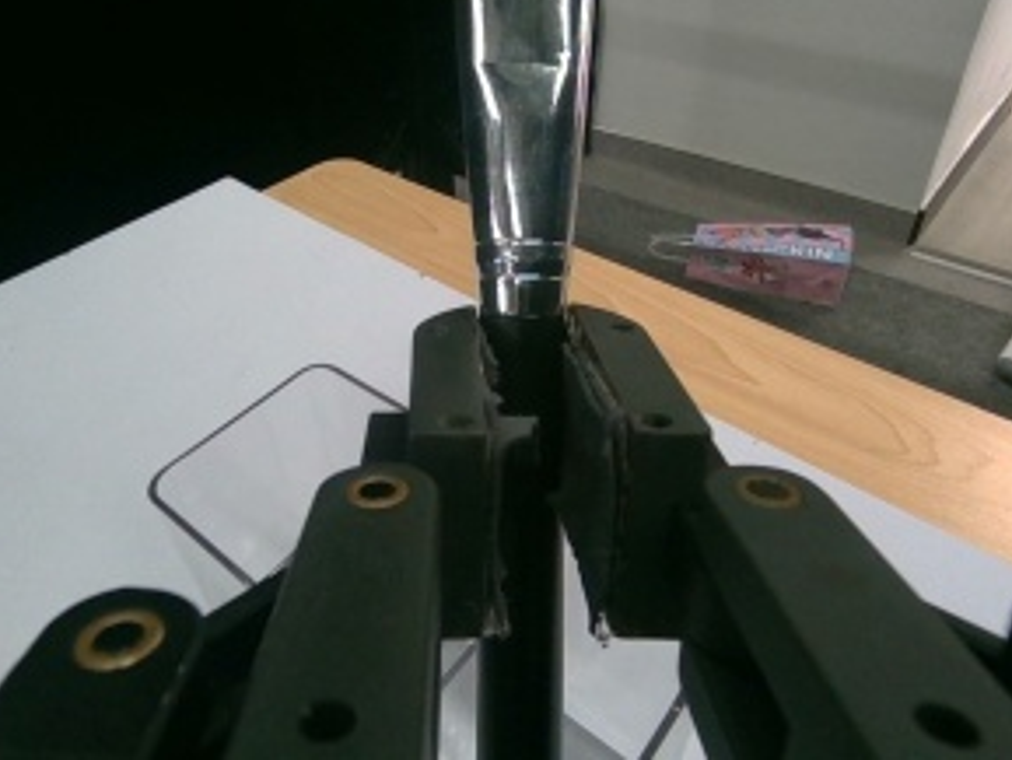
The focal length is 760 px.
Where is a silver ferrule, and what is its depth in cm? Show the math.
Location: (527, 15)
Edge pixels: (466, 141), (577, 149)
Size in the image = sqrt((577 - 466)^2 + (149 - 141)^2) = 111 px
Actual size: about 1.4 cm
Distance = focal length * actual size / size in the image = 760 * 1.4 / 111 = 9.6 cm
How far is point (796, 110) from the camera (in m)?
1.538
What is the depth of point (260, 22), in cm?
110.3
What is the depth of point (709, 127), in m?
1.687
